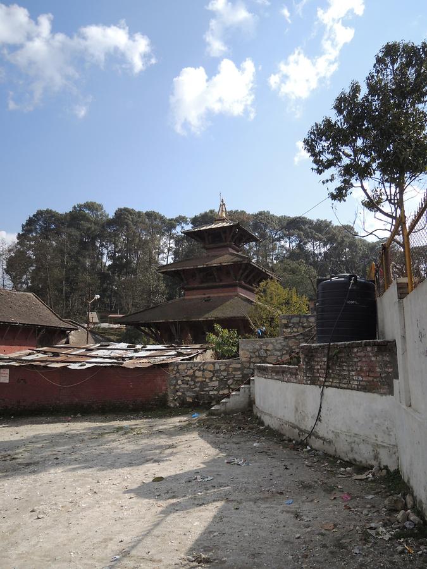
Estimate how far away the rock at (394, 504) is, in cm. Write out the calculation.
Edge pixels: (384, 503), (405, 503)
True size ≈ 22.2 cm
Size in pixels = 405 - 384 = 21 px
Focal length ≈ 430 px
Distance = focal length · true size / size in pixels = 430 · 22.2 / 21 = 454.6 cm
